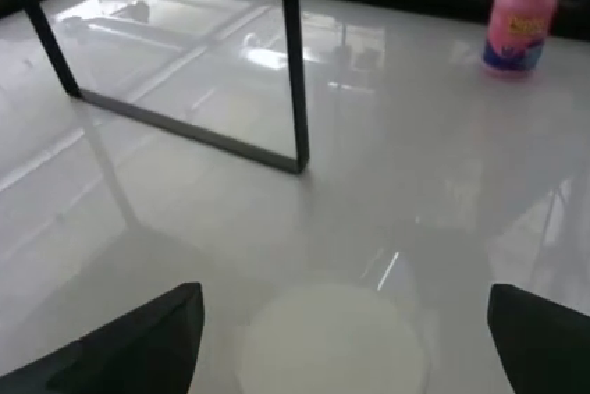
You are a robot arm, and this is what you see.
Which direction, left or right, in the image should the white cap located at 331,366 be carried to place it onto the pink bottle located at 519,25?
right
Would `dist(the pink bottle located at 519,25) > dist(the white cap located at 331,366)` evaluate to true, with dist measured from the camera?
yes
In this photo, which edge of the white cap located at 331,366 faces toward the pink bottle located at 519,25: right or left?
right
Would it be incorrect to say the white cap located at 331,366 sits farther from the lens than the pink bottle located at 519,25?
yes
